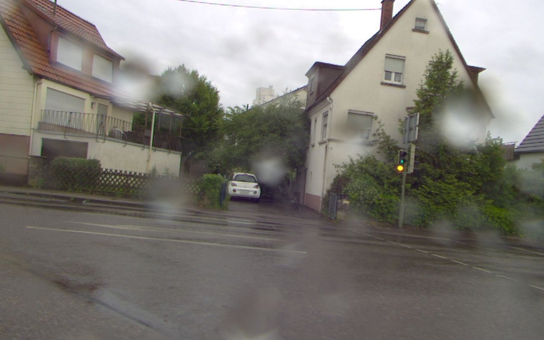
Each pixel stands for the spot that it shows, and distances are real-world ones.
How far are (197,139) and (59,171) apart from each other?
1578cm

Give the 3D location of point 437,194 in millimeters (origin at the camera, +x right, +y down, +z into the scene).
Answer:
(6806, 963, 16737)

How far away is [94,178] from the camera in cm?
1556

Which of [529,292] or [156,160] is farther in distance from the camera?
[156,160]

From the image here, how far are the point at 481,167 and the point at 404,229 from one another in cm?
422

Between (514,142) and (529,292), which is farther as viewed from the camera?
(514,142)

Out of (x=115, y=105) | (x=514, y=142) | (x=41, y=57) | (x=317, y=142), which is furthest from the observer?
(x=514, y=142)

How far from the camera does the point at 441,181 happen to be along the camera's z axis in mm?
16992

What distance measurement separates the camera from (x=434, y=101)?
1771 cm

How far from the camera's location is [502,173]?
17052 millimetres

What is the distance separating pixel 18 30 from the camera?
62.8ft

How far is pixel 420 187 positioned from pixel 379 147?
11.0 ft

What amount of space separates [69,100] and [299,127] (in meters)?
11.3

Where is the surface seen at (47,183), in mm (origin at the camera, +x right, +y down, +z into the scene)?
(-7853, 467, 15458)

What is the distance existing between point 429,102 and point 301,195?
10.1 metres

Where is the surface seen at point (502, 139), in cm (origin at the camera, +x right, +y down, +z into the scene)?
(2151, -278, 3754)

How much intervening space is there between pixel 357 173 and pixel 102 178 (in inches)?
421

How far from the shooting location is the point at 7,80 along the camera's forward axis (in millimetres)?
19042

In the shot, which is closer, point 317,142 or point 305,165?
point 317,142

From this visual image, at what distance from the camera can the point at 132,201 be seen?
15.1 meters

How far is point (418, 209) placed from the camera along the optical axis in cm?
1652

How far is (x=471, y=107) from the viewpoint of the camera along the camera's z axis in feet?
56.8

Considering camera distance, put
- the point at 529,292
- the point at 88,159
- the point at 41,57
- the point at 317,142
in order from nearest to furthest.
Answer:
the point at 529,292 < the point at 88,159 < the point at 41,57 < the point at 317,142
